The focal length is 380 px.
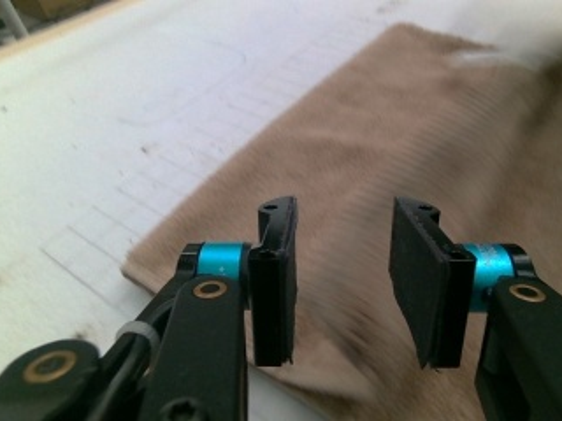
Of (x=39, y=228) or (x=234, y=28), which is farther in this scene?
(x=234, y=28)

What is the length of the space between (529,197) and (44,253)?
0.30 m

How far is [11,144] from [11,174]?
39mm

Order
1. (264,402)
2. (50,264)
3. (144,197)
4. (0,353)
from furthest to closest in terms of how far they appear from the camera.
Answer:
(144,197)
(50,264)
(0,353)
(264,402)

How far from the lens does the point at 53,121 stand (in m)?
0.33

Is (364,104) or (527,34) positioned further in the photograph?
(527,34)

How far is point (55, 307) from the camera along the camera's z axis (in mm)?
213

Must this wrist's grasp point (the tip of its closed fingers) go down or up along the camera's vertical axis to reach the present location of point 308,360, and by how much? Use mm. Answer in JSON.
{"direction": "down", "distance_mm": 62}

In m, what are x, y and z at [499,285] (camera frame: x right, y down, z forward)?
(0.042, 0.014, 0.070)

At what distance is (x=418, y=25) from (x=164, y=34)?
11.35 inches

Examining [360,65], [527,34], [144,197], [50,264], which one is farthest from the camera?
[527,34]

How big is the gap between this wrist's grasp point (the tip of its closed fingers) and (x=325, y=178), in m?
0.14

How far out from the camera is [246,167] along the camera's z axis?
262 millimetres

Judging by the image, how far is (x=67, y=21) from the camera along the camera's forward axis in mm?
478

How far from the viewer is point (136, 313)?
20.7 cm

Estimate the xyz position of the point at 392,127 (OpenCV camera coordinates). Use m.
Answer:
(0.085, -0.063, 0.284)

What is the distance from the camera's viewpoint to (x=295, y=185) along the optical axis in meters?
0.25

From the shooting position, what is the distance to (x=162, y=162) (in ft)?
0.95

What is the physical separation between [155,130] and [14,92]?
0.16 metres

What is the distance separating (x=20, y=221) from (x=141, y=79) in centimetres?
17.8

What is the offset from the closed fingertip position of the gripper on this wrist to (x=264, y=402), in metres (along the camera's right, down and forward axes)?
(-0.025, 0.079, 0.059)

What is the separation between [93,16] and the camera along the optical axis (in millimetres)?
484

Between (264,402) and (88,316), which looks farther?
(88,316)

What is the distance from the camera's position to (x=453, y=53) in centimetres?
34.6

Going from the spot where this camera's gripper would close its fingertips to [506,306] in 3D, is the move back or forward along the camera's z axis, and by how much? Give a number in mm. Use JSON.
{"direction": "back", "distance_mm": 48}

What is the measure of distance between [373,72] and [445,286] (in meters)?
0.30

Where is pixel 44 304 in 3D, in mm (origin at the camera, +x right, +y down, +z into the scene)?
(-127, 51, 215)
